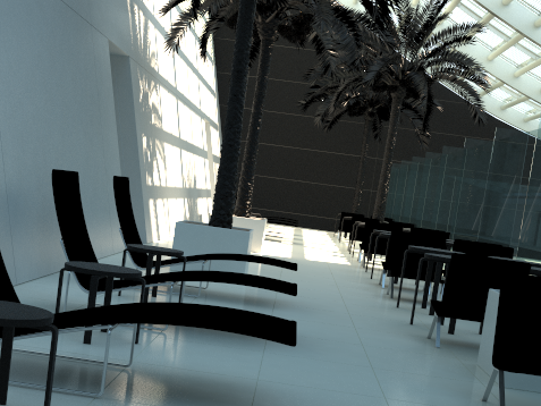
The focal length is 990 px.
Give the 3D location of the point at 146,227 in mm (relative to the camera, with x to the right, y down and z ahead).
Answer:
(-2217, 445, 17653)

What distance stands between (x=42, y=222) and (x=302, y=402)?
548cm

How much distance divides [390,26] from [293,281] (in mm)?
13617

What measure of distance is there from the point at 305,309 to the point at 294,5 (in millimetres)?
9722

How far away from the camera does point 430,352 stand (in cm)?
866

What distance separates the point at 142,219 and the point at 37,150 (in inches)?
274

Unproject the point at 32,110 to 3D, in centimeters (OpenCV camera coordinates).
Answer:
(-254, -97, 1055)

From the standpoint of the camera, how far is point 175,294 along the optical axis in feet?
33.8

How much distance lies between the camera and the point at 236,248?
1306cm

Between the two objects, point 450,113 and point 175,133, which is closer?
point 175,133

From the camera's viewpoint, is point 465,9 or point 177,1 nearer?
point 177,1

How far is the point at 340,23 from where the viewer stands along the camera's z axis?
62.1ft

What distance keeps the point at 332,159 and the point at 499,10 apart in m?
13.6

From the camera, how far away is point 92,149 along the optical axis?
44.3 feet

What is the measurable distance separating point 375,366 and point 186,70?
2052cm

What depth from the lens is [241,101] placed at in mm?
13614

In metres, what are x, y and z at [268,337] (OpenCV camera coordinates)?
(-0.01, 0.70, 5.09)

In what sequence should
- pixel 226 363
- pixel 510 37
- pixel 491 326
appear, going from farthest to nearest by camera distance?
pixel 510 37
pixel 491 326
pixel 226 363

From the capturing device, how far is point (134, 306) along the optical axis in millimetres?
5829

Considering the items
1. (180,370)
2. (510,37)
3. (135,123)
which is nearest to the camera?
(180,370)

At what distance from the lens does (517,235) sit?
15348 millimetres

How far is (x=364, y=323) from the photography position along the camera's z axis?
33.1ft

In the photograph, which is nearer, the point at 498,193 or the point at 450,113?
the point at 498,193
